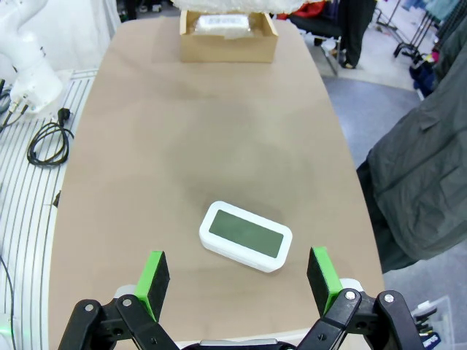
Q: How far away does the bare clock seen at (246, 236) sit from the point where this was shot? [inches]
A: 15.3 in.
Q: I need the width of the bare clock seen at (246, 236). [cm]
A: 7.6 cm.
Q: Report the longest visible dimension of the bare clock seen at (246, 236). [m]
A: 0.136 m.
